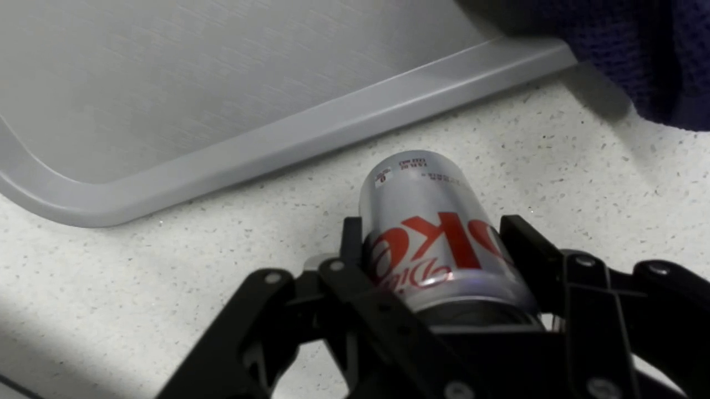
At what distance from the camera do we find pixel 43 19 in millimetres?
192

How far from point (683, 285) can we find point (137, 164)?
24.3 cm

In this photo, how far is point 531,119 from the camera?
0.684ft

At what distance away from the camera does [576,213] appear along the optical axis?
231mm

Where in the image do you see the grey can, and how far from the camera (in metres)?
[419, 194], 0.158 metres

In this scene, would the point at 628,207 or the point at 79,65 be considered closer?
the point at 79,65

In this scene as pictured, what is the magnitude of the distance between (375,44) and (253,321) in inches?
5.62

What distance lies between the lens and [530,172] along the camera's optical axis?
221mm

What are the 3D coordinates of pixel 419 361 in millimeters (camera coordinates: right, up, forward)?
(11, -31, 75)

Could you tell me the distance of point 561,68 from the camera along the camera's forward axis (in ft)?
0.588

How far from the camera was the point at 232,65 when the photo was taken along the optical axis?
19.8 centimetres

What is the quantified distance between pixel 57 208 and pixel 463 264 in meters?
0.221

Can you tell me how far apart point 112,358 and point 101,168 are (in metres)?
0.156

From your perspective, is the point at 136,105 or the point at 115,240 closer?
the point at 136,105

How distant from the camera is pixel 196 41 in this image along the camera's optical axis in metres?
0.194

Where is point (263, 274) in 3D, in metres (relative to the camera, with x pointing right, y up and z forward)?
(-0.028, -0.023, 0.118)

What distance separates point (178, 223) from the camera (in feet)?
0.801

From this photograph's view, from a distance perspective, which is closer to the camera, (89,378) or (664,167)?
(664,167)

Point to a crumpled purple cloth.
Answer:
(621, 61)
